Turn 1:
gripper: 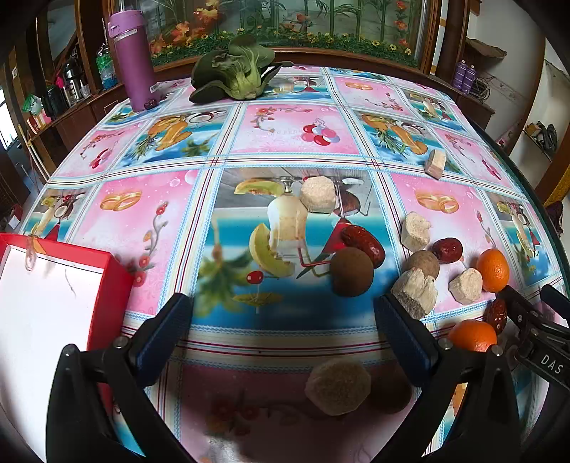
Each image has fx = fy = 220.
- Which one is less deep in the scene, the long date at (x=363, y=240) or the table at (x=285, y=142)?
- Looks like the long date.
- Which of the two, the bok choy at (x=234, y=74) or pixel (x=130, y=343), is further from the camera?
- The bok choy at (x=234, y=74) is more distant.
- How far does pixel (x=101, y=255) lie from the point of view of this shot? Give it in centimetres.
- That's 9.2 centimeters.
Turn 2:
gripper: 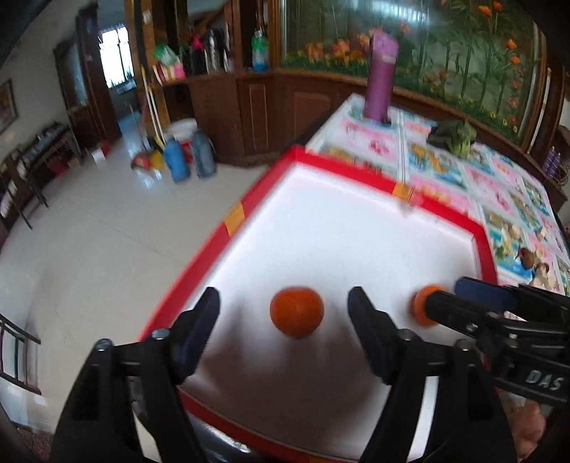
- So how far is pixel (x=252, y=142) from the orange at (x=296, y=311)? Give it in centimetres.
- Best guess: 150.2 centimeters.
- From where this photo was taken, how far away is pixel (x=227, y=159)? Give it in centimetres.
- Roughly 154.9 centimeters.
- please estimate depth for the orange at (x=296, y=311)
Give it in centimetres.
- It's 11.6 centimeters away.
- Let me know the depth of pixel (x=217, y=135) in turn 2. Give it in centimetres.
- Roughly 142.5 centimeters from the viewpoint.
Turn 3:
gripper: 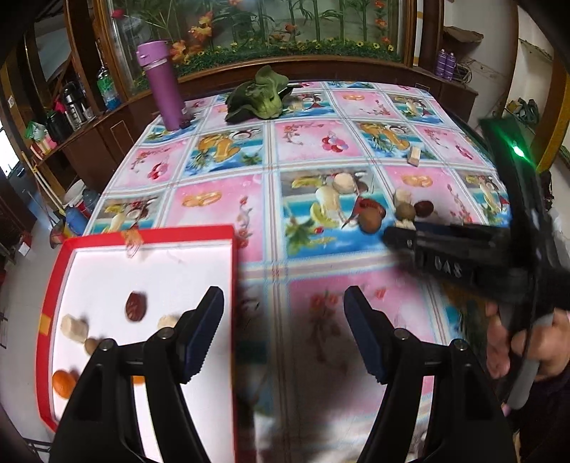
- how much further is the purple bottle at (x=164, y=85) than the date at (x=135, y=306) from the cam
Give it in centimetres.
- Estimated 15.8 centimeters.
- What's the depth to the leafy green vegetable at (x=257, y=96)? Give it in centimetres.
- Roughly 31.8 centimeters.
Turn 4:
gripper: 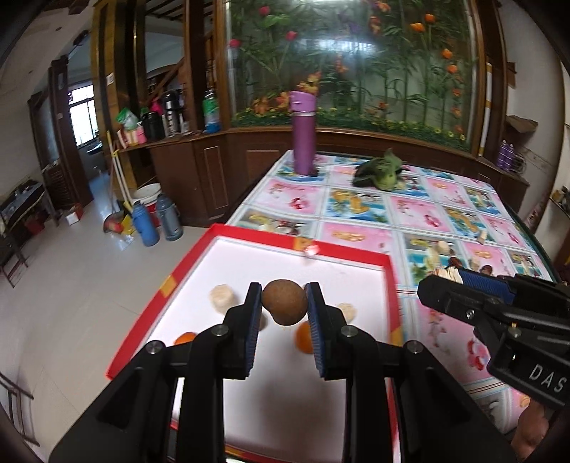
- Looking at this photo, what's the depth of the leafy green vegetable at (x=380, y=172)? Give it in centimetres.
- Estimated at 45.3 centimeters.
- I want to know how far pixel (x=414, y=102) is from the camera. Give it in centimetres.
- About 103.2 centimeters from the camera.
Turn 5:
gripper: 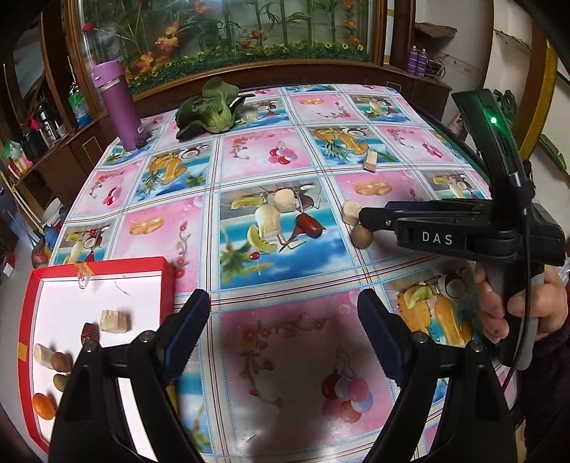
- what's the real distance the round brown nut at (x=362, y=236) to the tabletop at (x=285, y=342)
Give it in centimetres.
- I'd say 11.4 centimeters.
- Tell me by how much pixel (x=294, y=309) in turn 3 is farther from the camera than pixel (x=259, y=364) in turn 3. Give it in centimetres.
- Pixel (x=294, y=309) in turn 3 is farther by 2.5 centimeters.
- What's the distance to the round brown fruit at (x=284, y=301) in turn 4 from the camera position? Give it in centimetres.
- It's 10.2 centimeters away.
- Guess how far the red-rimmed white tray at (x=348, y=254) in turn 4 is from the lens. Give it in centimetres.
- Maybe 28.4 centimeters.
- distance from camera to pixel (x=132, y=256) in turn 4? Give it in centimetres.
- About 140.2 centimeters.
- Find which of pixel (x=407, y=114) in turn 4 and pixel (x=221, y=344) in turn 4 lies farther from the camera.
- Pixel (x=407, y=114) in turn 4.
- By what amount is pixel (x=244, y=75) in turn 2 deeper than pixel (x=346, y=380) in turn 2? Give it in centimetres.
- Pixel (x=244, y=75) in turn 2 sits 93.3 centimeters further back.
